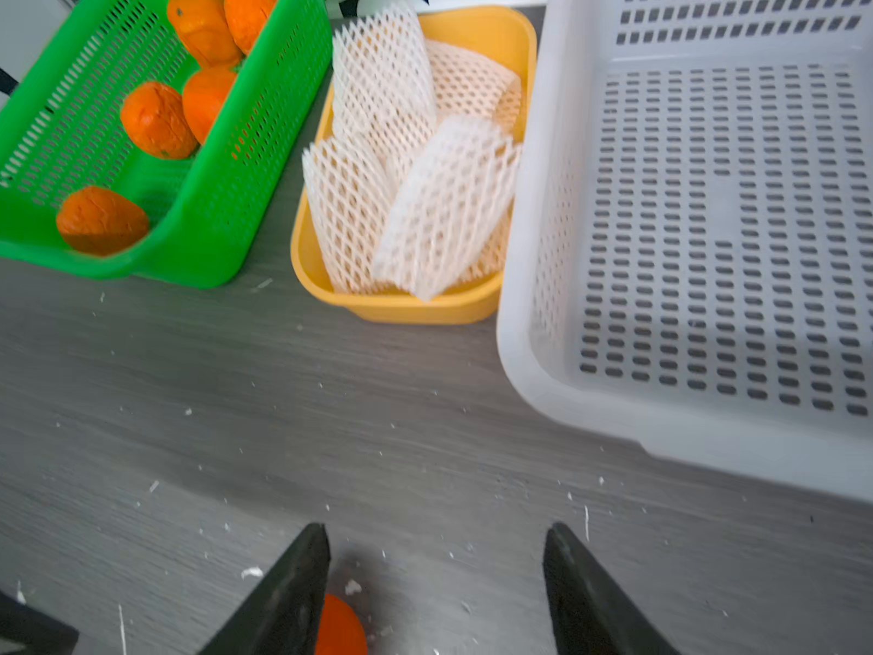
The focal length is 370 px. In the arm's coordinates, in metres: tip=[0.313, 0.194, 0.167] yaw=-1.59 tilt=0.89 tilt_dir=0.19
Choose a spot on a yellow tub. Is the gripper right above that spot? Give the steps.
Yellow tub: at (491, 30)
Where the gripper would land: (502, 515)
Offset right in the image ≈ 0.017 m (measured in the arm's xy plane; from this camera angle, the point appears left of the landing spot)
Offset up in the image ≈ 0.336 m
Image right, in the arm's axes = (cos(yaw), sin(yaw)) = (cos(-1.59), sin(-1.59)) = (-0.019, -1.000)
Image up, in the arm's axes = (-sin(yaw), cos(yaw)) = (1.000, -0.019)
Move = offset right × image right + offset up × image up = 0.017 × (-0.019, -1.000) + 0.336 × (1.000, -0.019) = (0.336, -0.023) m
New position = tip + move = (0.313, 0.194) + (0.336, -0.023) = (0.649, 0.171) m
Distance to move = √(0.336² + (-0.023)²) = 0.337 m
Lined up (within 0.02 m)? 0.337 ≥ 0.02, so no
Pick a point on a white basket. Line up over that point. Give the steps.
White basket: at (742, 317)
Where the gripper would land: (502, 515)
Offset right in the image ≈ 0.160 m
Offset up in the image ≈ 0.110 m
Image right, in the arm's axes = (cos(yaw), sin(yaw)) = (cos(-1.59), sin(-1.59)) = (-0.019, -1.000)
Image up, in the arm's axes = (-sin(yaw), cos(yaw)) = (1.000, -0.019)
Move = offset right × image right + offset up × image up = 0.160 × (-0.019, -1.000) + 0.110 × (1.000, -0.019) = (0.107, -0.162) m
New position = tip + move = (0.313, 0.194) + (0.107, -0.162) = (0.420, 0.032) m
Distance to move = √(0.107² + (-0.162)²) = 0.194 m
Lined up before moving (within 0.02 m)? 0.194 ≥ 0.02, so no
